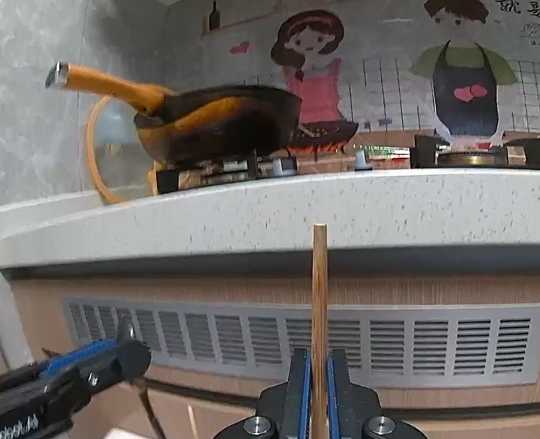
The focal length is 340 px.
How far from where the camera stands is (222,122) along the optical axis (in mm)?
505

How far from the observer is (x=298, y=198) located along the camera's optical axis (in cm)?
25.2

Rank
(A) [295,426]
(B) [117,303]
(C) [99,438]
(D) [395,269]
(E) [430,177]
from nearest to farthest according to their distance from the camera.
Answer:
(A) [295,426] → (E) [430,177] → (D) [395,269] → (B) [117,303] → (C) [99,438]

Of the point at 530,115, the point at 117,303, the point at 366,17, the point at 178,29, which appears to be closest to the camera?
the point at 117,303

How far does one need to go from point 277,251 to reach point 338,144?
620mm

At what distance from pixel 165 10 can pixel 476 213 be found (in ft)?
3.752

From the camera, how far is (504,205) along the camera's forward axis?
0.638 ft

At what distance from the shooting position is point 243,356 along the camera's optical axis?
31.7 centimetres

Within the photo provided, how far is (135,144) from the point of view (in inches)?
32.87

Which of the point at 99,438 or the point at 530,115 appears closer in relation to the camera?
the point at 99,438

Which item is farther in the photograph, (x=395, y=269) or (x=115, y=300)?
(x=115, y=300)

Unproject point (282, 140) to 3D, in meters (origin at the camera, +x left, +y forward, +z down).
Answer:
(-0.020, 0.599, -0.143)

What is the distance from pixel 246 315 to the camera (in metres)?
0.309

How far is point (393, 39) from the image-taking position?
2.408 ft

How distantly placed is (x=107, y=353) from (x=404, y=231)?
20.3 centimetres

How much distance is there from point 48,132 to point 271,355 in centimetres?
66.4

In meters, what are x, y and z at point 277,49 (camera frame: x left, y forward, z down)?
(-0.005, 0.851, -0.472)

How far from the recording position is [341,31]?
78.1 centimetres

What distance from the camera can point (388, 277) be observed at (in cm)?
25.7

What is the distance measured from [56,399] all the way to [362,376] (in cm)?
25.4

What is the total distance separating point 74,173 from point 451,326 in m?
0.771

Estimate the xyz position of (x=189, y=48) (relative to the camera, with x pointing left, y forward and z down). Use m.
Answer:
(0.264, 0.949, -0.540)
